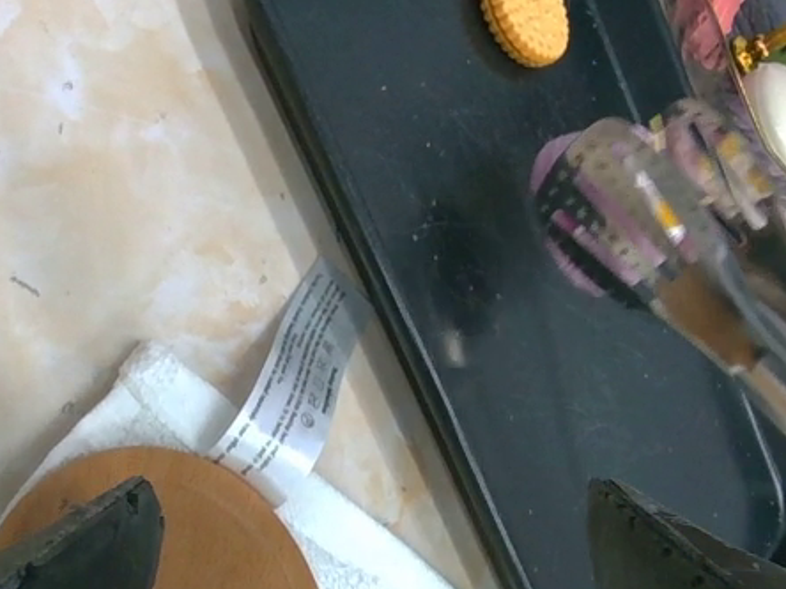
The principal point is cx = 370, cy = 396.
Prompt: Could you estimate how far the ridged orange biscuit is from the gripper's fingertips in each direction? Please give signed x, y, z in cm, where the axes are x right, y down, z forward.
Response: (6.9, -17.6, 16.7)

